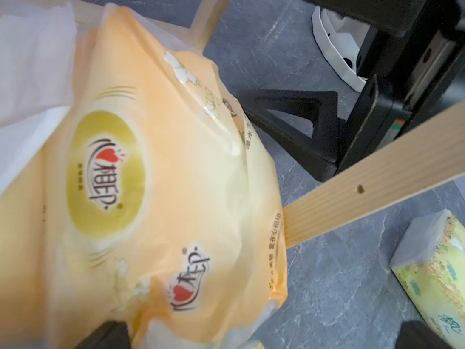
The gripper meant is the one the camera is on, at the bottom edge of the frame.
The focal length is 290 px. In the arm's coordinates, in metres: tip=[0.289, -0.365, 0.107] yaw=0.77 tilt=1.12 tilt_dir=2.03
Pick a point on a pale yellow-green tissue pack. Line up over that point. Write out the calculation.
Pale yellow-green tissue pack: at (439, 265)
Going straight down, the gripper lands at: (172, 348)
Gap right in the image: about 0.220 m
Gap up in the image: about 0.064 m
Image right, in the arm's axes = (cos(yaw), sin(yaw)) = (cos(0.77), sin(0.77)) = (0.718, 0.696)
Image up, in the arm's axes = (-sin(yaw), cos(yaw)) = (-0.696, 0.718)
Move = gap right * image right + gap up * image up = 0.220 * (0.718, 0.696) + 0.064 * (-0.696, 0.718) = (0.113, 0.199) m
Target = tip + move = (0.289, -0.365) + (0.113, 0.199) = (0.402, -0.166) m
Length of the move = sqrt(0.113^2 + 0.199^2) = 0.229 m
Lined up before the move (within 0.02 m)? 0.229 >= 0.02, so no
